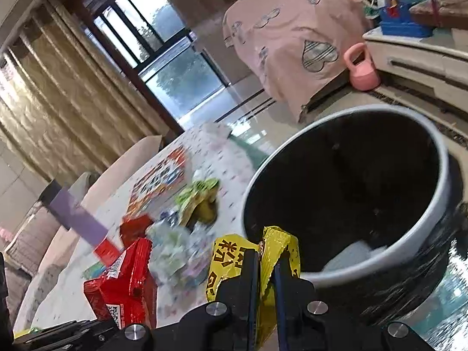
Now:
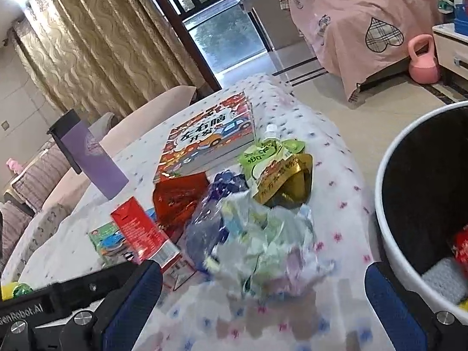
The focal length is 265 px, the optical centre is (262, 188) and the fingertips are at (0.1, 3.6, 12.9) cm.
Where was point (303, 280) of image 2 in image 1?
[191, 265]
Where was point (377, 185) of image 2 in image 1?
[242, 202]
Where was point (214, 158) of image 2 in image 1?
[162, 203]
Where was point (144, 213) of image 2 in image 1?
[115, 248]
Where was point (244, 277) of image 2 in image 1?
[166, 271]
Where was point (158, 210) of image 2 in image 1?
[124, 245]
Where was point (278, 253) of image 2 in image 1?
[177, 252]
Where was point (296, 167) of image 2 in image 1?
[200, 199]
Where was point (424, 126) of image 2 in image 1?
[289, 148]
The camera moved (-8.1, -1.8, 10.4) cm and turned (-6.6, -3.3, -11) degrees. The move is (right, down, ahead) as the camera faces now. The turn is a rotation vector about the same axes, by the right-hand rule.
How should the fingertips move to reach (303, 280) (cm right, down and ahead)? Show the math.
Match in image 1: (191, 265)
Lens distortion: too large to triangulate
Depth by eye: about 13.4 cm
Right of the camera: about 2.2 cm
Down from the camera: about 4.9 cm
Offset = (right, down, depth) - fingertips = (2.2, 4.9, 13.4) - (0.1, 3.6, 12.9) = (2.1, 1.3, 0.5) cm
Between the fingers? maybe
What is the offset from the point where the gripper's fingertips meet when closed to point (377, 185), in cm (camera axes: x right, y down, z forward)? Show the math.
Match in image 1: (242, 202)
Lens distortion: small
With the camera's turn undone = (242, 202) rotated by (6.6, 3.3, 11) degrees = (258, 169)
Shift in x = 258 - 377 = -119 px
Pixels from centre = 258 - 262 = -4 px
Depth = (focal length * move right - pixels from centre * move ahead) / shift = (265 * (-8.1) - (-4) * 10.4) / (-119) = (-2146.5 - (-41.6)) / (-119) = -2104.9 / (-119) = 17.7 cm
Right of the camera: about 8.2 cm
Down from the camera: about -0.2 cm
Offset = (right, down, depth) - fingertips = (8.2, -0.2, 17.7) - (0.1, 3.6, 12.9) = (8.1, -3.8, 4.8) cm
Between the fingers? no
